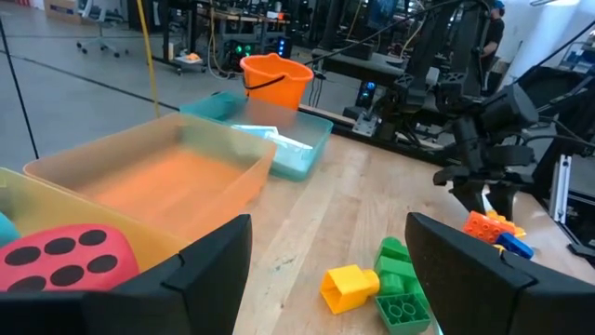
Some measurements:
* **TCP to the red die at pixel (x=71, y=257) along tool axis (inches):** 3
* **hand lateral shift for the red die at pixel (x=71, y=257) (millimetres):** left: 160
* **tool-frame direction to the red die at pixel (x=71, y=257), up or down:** down
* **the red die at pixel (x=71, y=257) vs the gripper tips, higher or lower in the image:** lower
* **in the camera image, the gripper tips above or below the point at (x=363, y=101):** below
